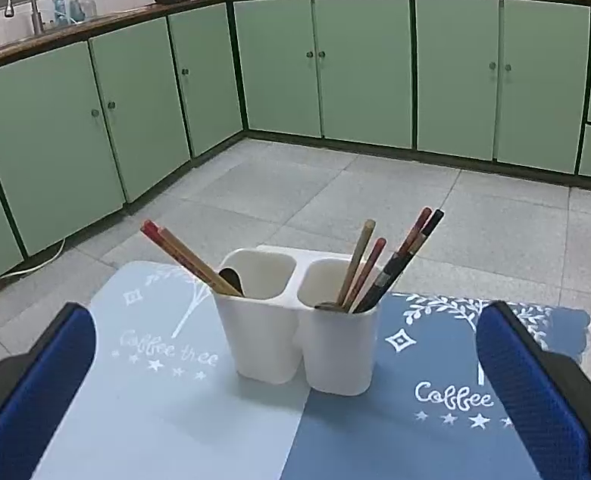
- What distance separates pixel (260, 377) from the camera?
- Approximately 46.3 centimeters.
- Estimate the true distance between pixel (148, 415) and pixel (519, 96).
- That's roughly 173.7 centimeters.
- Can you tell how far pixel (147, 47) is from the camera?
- 171.9 centimeters from the camera.
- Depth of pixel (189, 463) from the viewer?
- Around 38.6 centimeters.
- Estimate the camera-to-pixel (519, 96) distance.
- Roughly 162.2 centimeters.
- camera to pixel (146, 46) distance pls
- Maybe 171.0 centimeters.
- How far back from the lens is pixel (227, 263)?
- About 44.3 centimeters.
